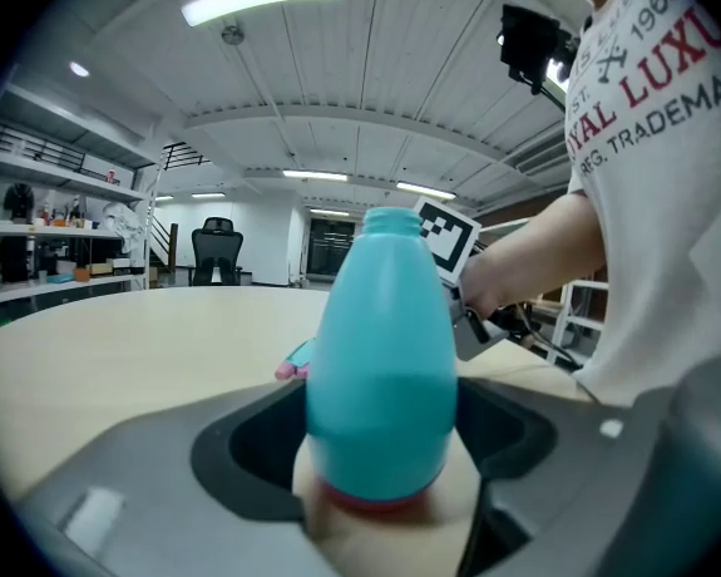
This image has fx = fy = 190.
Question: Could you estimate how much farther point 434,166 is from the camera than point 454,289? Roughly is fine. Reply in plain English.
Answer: Estimated 280 centimeters.

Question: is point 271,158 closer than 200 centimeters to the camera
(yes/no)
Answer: no

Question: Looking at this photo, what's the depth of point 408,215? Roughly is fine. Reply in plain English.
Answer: It's about 10 centimeters away.

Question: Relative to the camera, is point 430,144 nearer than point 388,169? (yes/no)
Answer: yes

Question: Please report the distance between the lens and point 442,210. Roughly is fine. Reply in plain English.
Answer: The camera is 16 centimeters from point 442,210.

